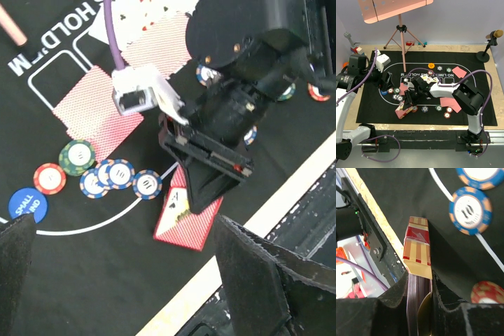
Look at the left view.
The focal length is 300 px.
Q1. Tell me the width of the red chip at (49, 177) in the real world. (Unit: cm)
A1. Close to 4.1 cm.

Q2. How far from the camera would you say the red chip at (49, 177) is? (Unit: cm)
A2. Close to 38.4 cm.

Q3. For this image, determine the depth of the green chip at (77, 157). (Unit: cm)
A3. Close to 38.0 cm.

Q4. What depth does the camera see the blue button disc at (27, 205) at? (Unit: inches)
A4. About 15.1 in.

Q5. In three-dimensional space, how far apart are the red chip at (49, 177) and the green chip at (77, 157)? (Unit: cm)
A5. Around 4.5 cm, point to point.

